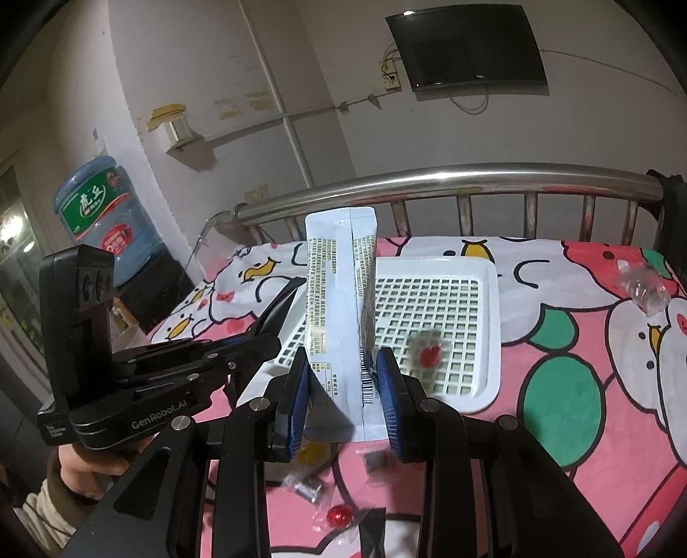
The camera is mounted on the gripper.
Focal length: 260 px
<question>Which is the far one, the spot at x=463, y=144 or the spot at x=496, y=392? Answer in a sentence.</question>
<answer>Of the spot at x=463, y=144 and the spot at x=496, y=392, the more distant from the viewpoint is the spot at x=463, y=144.</answer>
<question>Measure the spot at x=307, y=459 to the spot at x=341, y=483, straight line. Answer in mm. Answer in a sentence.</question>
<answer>The segment joining the spot at x=307, y=459 and the spot at x=341, y=483 has a length of 45 millimeters.</answer>
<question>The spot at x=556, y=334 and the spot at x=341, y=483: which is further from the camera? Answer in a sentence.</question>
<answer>Of the spot at x=556, y=334 and the spot at x=341, y=483, the camera is farther from the spot at x=556, y=334.</answer>
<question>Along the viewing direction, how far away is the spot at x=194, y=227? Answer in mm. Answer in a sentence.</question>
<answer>By my estimate, the spot at x=194, y=227 is 673 millimeters from the camera.</answer>
